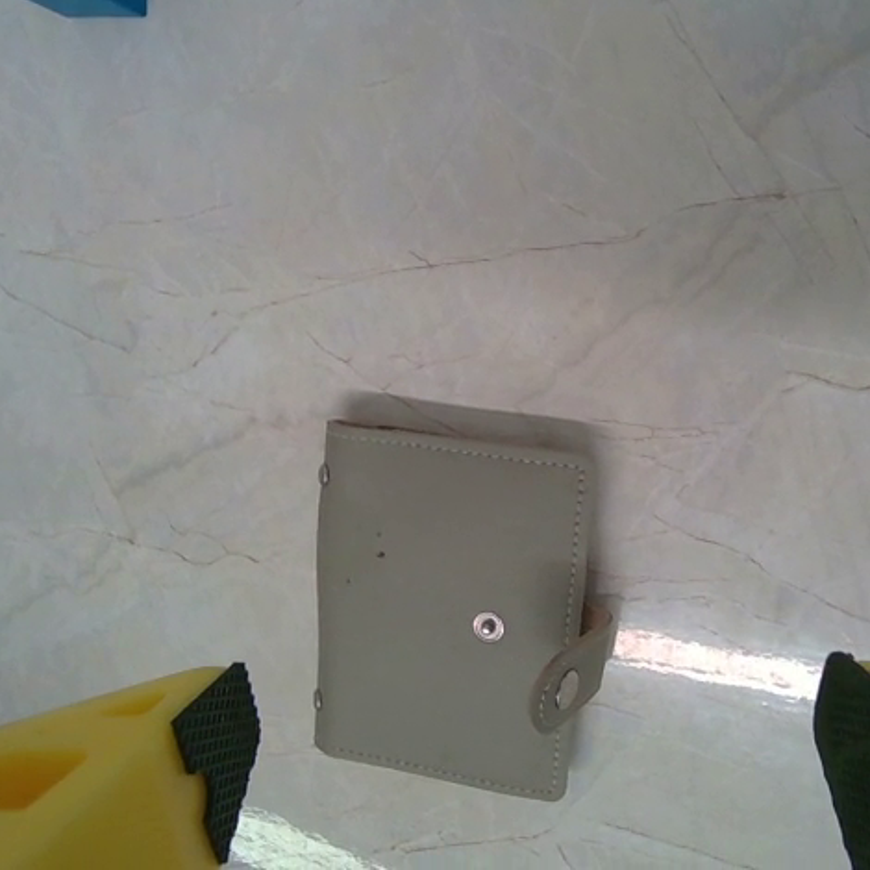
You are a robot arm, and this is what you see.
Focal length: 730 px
<question>For the flat grey snap-tab card holder @ (x=450, y=600) to reach the location of the pale marbled worktop @ (x=830, y=204), what distances along the camera's left/right, up/down and forward/back are needed? (in millimeters) Count left and up and forward as positive. Answer in JSON.</question>
<answer>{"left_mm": -97, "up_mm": 105, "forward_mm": -30}</answer>
<question>Is the flat grey snap-tab card holder @ (x=450, y=600) too wide relative to a 70 millimeters gripper opening? Answer in JSON.</question>
<answer>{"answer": true}</answer>
